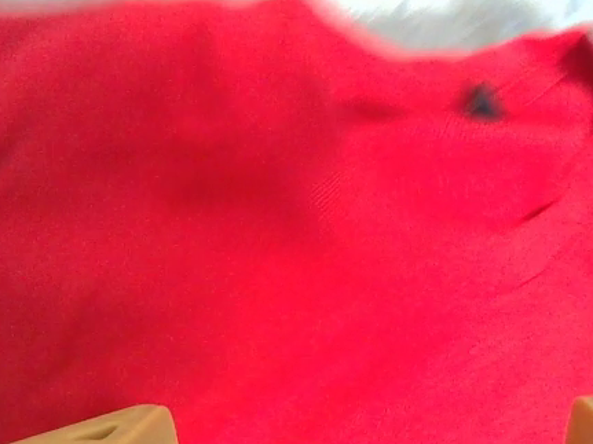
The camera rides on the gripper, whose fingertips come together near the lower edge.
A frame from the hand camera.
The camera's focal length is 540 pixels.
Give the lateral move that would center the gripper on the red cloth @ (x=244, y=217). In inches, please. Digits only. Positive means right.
-1.2
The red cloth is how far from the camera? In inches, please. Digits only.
5.4
